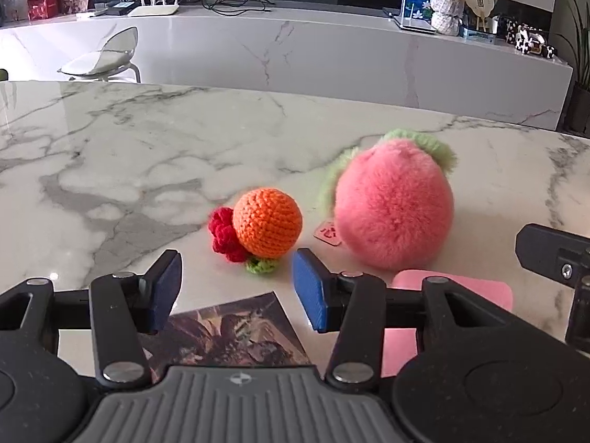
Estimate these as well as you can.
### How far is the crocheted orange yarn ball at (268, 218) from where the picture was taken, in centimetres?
21.7 centimetres

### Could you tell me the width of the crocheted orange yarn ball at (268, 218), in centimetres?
4.1 centimetres

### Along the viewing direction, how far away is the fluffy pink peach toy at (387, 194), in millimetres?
211 millimetres

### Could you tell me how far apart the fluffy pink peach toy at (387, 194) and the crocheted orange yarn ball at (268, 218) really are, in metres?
0.070 metres

